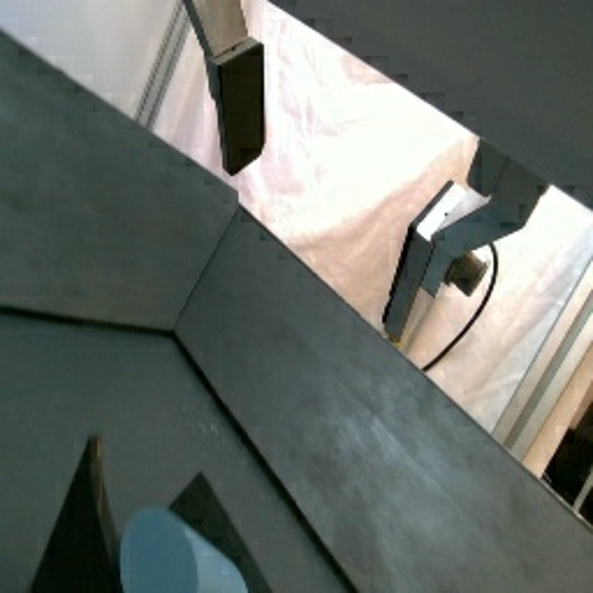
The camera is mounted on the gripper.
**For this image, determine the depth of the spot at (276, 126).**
~72.2cm

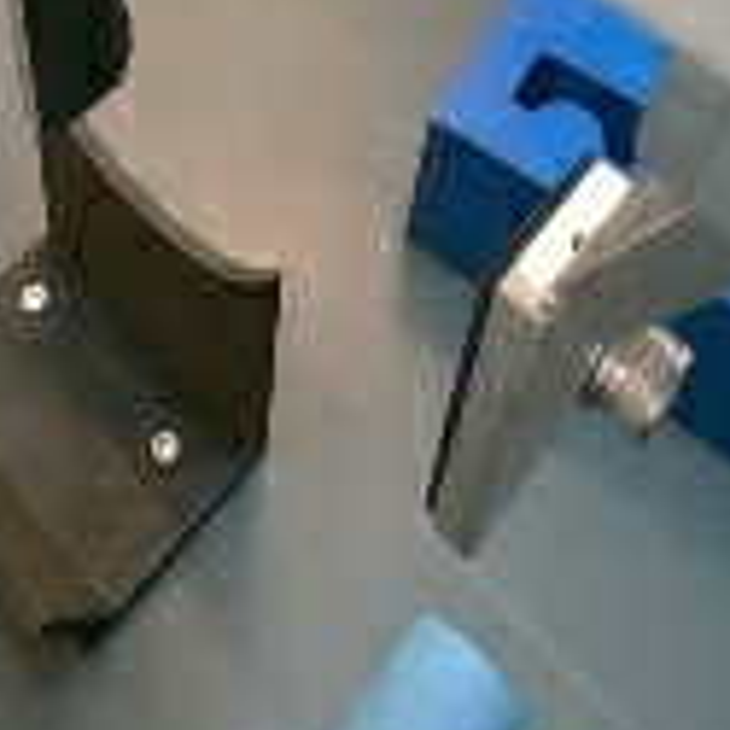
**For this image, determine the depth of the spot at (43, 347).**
~33.9cm

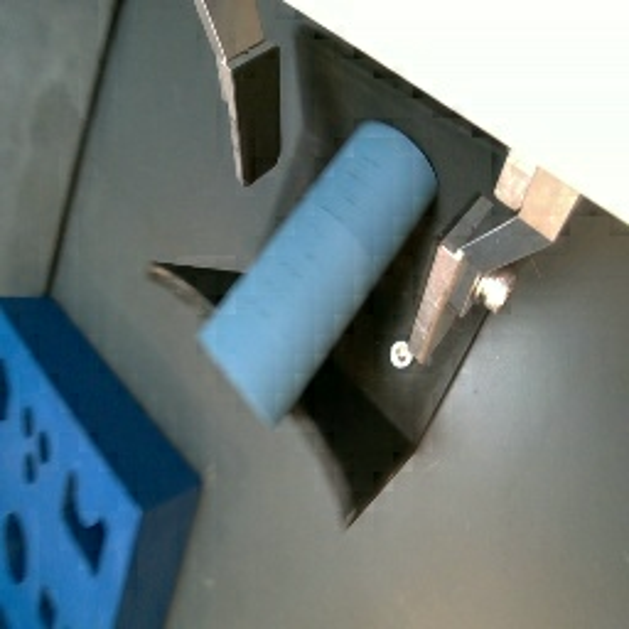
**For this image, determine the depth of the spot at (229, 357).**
~13.5cm

